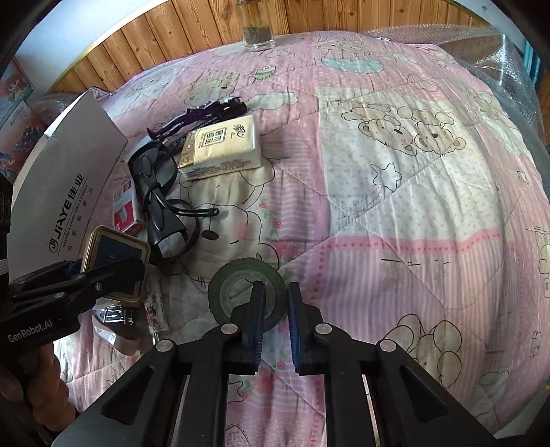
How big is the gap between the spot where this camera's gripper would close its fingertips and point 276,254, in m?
0.028

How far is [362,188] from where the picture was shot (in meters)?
0.158

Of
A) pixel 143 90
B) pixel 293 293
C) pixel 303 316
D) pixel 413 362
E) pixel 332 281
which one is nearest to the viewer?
pixel 413 362

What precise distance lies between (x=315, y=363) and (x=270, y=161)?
0.537 feet

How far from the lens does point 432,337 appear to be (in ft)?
0.344

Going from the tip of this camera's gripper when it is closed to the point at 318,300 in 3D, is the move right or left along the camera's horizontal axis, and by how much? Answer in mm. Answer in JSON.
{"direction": "right", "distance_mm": 27}

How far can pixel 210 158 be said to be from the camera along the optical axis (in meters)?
0.167

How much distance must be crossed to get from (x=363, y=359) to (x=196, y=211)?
153 millimetres

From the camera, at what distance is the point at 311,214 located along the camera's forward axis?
0.156 metres

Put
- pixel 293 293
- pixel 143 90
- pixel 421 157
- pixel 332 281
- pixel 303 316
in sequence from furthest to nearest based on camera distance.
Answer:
pixel 143 90, pixel 421 157, pixel 332 281, pixel 293 293, pixel 303 316

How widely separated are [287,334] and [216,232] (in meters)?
0.094

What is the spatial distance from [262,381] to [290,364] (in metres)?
0.022

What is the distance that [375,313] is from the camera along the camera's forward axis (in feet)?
0.397

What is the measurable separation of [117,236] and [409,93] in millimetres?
375

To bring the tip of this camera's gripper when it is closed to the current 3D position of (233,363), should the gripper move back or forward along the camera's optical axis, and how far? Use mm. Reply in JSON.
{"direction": "back", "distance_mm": 65}

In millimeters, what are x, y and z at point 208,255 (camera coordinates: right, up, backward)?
(-50, -17, -156)

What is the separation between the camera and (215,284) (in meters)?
0.124

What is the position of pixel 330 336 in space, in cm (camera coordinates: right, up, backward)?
(2.1, -3.9, -7.2)

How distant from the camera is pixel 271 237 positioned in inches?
6.05

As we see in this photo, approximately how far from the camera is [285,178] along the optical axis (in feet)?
0.565

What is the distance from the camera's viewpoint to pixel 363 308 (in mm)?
124

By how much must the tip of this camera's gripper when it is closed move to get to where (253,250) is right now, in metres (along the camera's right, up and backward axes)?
(-0.016, 0.024, -0.023)

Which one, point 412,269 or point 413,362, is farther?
point 412,269

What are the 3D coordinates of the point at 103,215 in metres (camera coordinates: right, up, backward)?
(-0.215, 0.023, -0.202)

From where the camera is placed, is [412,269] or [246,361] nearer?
[246,361]

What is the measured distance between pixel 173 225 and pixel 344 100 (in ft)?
0.758
